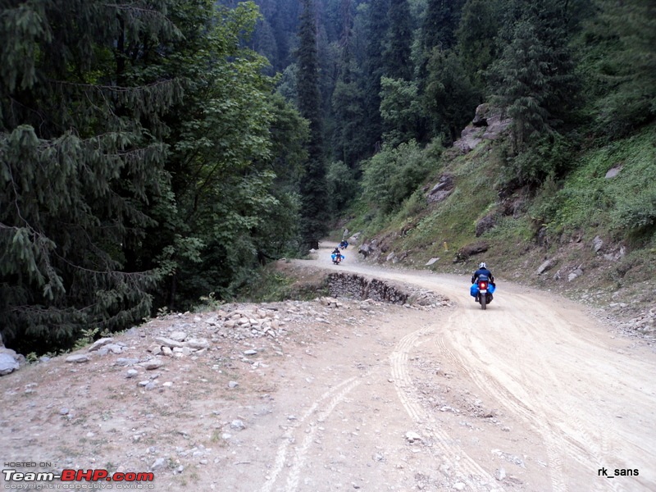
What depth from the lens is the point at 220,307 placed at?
8164mm

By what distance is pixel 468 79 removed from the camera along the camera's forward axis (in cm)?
3494

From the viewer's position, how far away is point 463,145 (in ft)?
109

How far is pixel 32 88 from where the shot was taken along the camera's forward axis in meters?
7.00

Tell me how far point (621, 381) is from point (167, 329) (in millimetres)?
6929

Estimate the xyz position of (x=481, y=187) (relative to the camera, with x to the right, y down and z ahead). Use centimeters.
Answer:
(1066, -406, 2683)

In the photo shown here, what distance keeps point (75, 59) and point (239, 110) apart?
4.18 meters

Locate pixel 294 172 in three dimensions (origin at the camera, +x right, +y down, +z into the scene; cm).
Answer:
(-235, -519, 2734)

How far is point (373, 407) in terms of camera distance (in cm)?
460

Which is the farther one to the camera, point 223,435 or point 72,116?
point 72,116

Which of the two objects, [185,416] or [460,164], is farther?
[460,164]

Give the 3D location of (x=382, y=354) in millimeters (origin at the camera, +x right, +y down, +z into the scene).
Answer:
(965, 1923, 6848)

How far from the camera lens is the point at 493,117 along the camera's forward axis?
31.0m

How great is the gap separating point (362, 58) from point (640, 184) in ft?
221

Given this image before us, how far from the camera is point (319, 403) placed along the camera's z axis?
457 cm

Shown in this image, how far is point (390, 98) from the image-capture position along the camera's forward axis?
46000 millimetres

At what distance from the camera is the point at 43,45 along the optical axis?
23.7 feet

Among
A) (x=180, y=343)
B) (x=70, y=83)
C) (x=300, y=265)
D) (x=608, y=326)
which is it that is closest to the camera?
(x=180, y=343)

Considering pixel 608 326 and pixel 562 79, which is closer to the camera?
pixel 608 326

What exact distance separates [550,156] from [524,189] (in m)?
2.81

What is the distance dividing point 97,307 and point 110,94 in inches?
179

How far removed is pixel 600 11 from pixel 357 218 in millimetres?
34717

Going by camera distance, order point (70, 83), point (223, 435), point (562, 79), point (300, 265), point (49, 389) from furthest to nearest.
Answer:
point (300, 265) > point (562, 79) > point (70, 83) > point (49, 389) > point (223, 435)
